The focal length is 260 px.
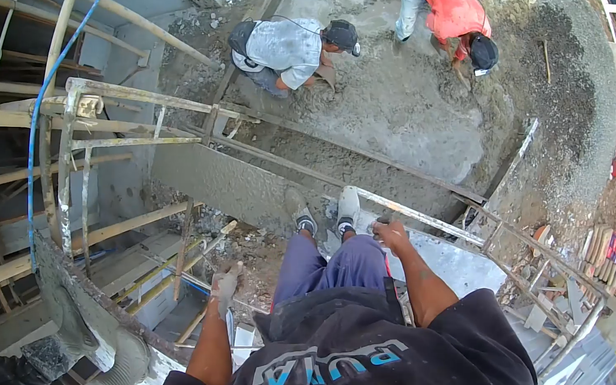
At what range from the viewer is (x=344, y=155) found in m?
2.14

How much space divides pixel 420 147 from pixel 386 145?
1.040ft

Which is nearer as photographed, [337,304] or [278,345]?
[278,345]

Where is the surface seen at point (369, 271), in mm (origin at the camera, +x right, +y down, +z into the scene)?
(171, 218, 666)

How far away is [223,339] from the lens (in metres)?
0.44

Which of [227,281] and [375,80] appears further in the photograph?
[375,80]

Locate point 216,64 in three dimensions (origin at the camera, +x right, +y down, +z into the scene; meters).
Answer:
(-0.888, -1.241, 2.148)

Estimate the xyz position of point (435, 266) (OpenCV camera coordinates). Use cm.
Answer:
(75.1, 44.3, 132.1)

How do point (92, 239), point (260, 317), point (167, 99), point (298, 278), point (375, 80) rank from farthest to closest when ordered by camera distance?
1. point (375, 80)
2. point (92, 239)
3. point (167, 99)
4. point (298, 278)
5. point (260, 317)

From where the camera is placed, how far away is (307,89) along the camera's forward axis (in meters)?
1.86

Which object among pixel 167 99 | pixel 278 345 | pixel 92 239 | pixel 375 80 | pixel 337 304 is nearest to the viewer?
pixel 278 345

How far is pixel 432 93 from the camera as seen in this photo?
190.1 centimetres

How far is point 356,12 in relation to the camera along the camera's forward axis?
1.77m

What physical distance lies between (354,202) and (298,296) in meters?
0.73

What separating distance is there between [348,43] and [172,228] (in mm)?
2602

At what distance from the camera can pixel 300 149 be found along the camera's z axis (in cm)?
220.3

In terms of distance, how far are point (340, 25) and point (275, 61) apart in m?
0.43

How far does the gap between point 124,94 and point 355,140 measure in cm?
163.5

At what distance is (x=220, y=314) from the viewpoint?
48.9 centimetres

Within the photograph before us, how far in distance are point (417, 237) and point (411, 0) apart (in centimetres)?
144.2

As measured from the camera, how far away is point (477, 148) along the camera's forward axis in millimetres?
1913

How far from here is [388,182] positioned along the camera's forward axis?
215.7 centimetres

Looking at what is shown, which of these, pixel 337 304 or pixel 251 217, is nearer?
pixel 337 304
